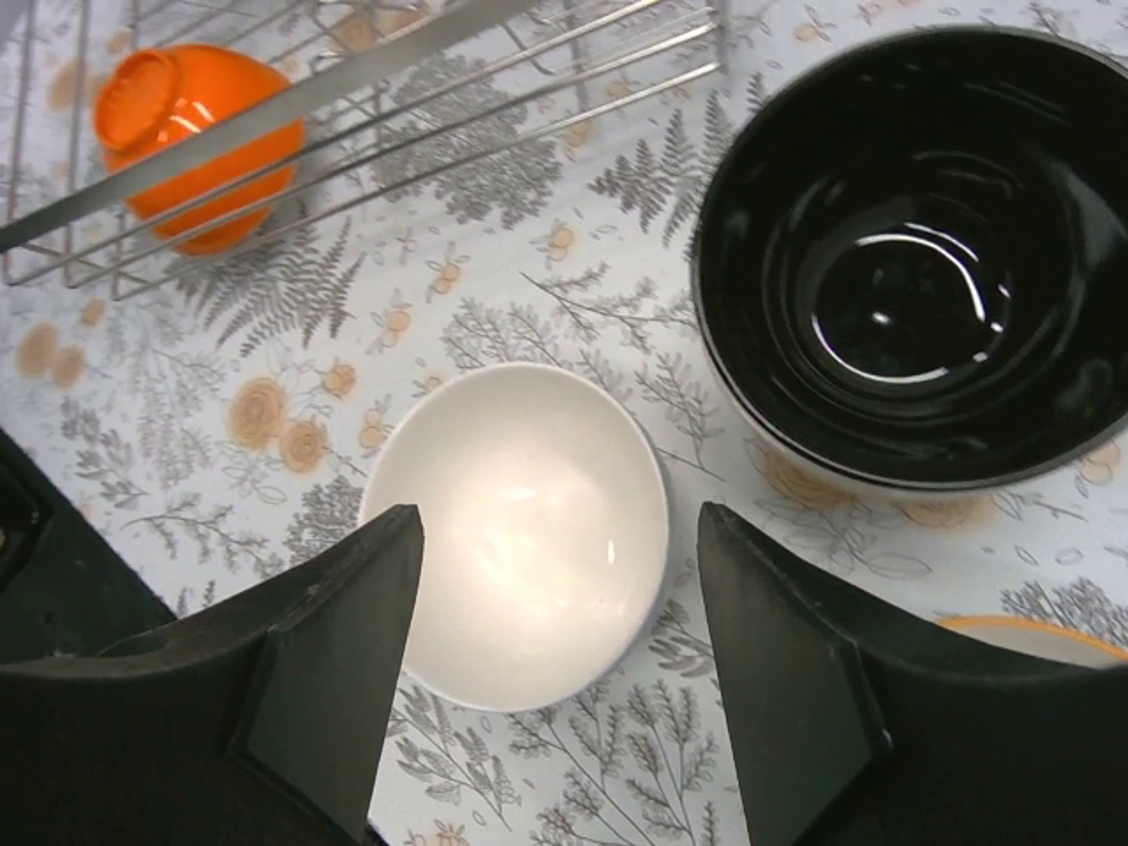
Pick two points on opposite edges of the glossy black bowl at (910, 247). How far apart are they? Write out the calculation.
Real span ≈ 11.1 cm
Opposite edges: (911, 36), (911, 490)
Apparent span = 490 - 36 = 454 px
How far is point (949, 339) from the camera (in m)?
0.198
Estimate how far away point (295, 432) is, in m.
0.363
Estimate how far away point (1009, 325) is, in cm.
18.8
